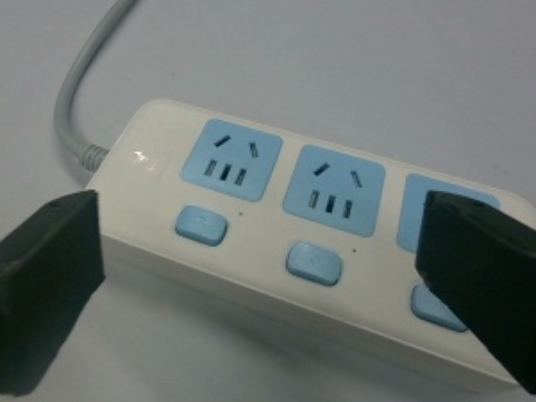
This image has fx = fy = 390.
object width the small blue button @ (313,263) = 1.2 centimetres.
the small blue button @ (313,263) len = 1.7 centimetres.
